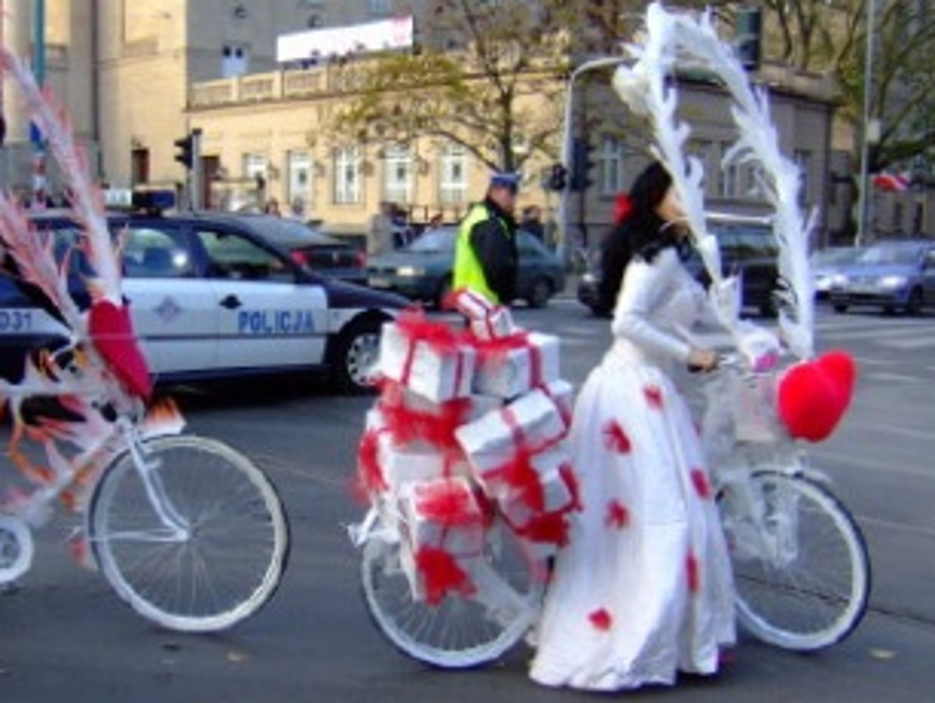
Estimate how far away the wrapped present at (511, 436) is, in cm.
460.5
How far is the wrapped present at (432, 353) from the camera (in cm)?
461.7
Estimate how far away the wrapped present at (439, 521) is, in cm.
470.3
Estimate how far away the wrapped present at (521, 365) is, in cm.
464.8
